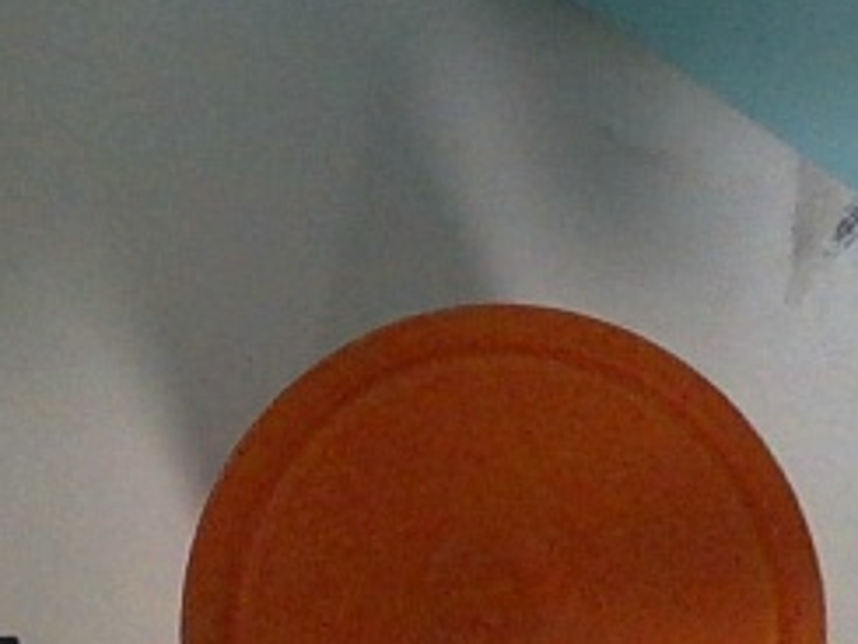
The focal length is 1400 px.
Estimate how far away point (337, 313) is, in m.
0.185
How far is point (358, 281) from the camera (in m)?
0.186
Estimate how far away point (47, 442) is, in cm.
17.7
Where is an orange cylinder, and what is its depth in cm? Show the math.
Pixel: (502, 635)
Edges: (183, 635), (824, 635)
Apparent size = 824 - 183 = 641 px
True size ≈ 4.6 cm
Depth = focal length × true size / apparent size = 1400 × 4.6 / 641 = 10.0 cm
